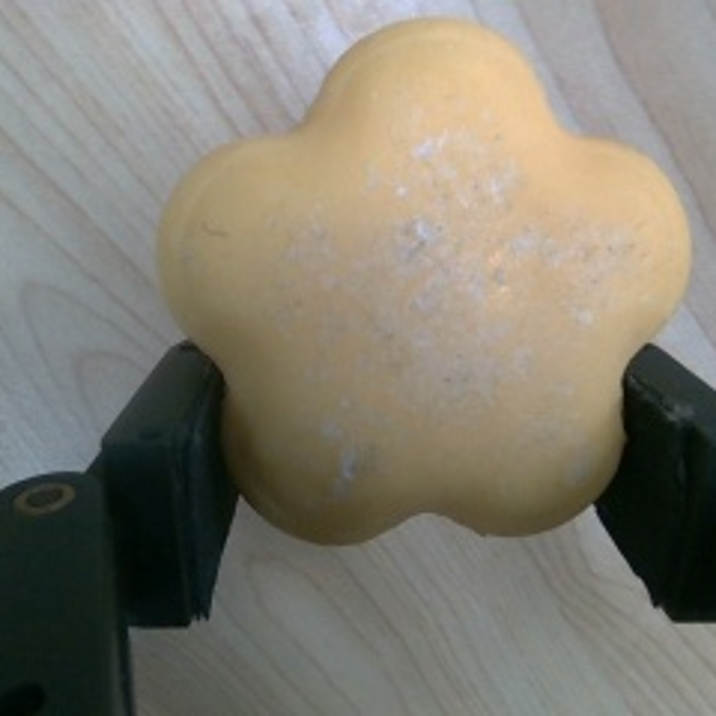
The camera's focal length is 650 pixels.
How far should the jaws open to grab the orange flower-shaped soap (cm)? Leave out the unit. -> 5.8
